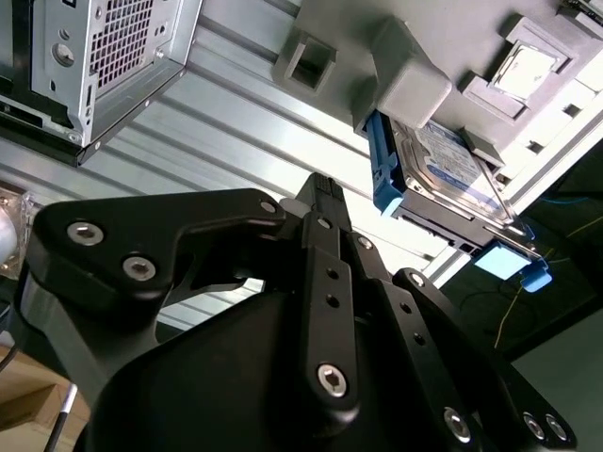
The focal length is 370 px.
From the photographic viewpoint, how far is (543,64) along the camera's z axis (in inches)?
11.10

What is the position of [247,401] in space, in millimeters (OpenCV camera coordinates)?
(-9, 30, 62)

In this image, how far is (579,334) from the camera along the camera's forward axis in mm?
1542

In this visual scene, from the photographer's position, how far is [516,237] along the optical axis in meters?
0.23

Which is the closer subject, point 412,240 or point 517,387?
point 517,387

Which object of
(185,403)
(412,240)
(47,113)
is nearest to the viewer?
(185,403)

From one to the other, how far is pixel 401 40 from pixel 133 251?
212mm

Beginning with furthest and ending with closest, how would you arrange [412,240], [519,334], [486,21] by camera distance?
1. [519,334]
2. [412,240]
3. [486,21]

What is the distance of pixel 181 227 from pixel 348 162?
0.30m

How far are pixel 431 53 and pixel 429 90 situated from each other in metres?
0.14

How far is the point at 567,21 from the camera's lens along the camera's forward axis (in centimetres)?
27.3

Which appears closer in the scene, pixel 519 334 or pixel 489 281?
pixel 489 281

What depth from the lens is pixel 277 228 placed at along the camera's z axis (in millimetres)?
117

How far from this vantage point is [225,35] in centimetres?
30.6

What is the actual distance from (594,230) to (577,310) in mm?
432

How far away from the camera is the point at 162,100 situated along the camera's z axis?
0.34 m

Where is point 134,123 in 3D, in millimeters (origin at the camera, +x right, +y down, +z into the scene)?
(-162, -98, 362)

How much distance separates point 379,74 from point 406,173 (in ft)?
0.24

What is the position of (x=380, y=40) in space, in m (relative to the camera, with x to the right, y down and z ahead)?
(0.062, -0.143, 0.287)

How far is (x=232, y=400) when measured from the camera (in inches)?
2.40

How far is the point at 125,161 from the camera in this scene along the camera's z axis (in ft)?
1.28

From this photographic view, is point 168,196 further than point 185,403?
Yes

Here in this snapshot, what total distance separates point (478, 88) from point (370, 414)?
0.991ft
